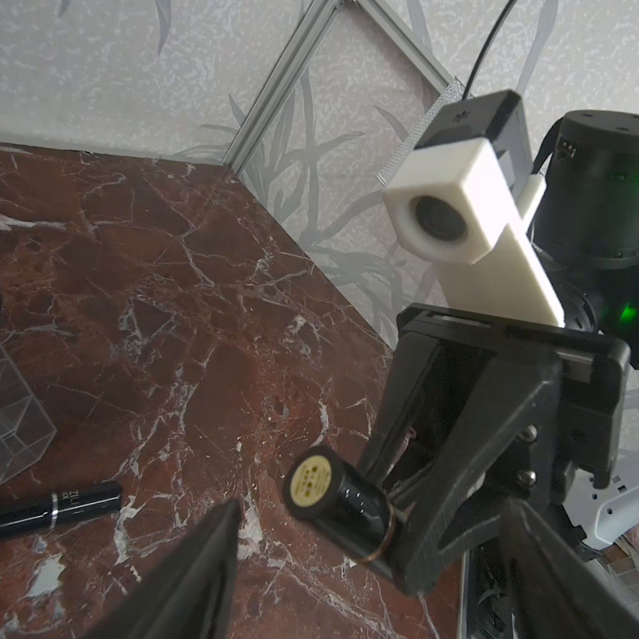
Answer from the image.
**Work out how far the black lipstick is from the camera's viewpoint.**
9.0 centimeters

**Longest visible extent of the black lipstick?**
3.5 centimeters

